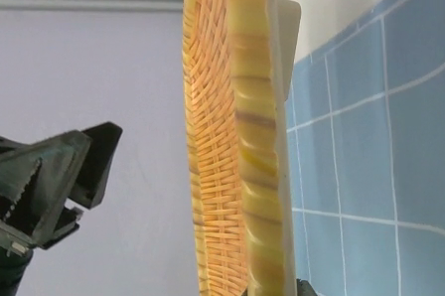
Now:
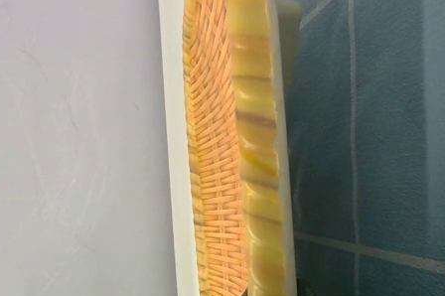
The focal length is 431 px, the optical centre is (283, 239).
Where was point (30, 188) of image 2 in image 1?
[114, 234]
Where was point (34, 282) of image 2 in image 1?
out of view
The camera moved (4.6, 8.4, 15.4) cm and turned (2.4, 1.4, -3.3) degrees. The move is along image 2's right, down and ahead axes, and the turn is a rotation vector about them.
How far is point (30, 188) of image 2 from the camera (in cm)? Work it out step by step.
Same point in image 1: (114, 234)
Lens distortion: small
With the camera's turn undone = (114, 234) rotated by (-2.4, -1.4, 3.3) degrees = (102, 242)
Disparity in x = 102 − 30 = 72 px
Pixels from centre = 102 − 283 = -181 px
Depth = (focal length × move right − pixels from centre × move ahead) / disparity = (431 × 4.6 − (-181) × 15.4) / 72 = (1982.6 − (-2787.4)) / 72 = 4770 / 72 = 66.2 cm
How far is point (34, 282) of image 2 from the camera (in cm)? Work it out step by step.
Same point in image 1: out of view, so can't triangulate
Depth ≈ 67.9 cm
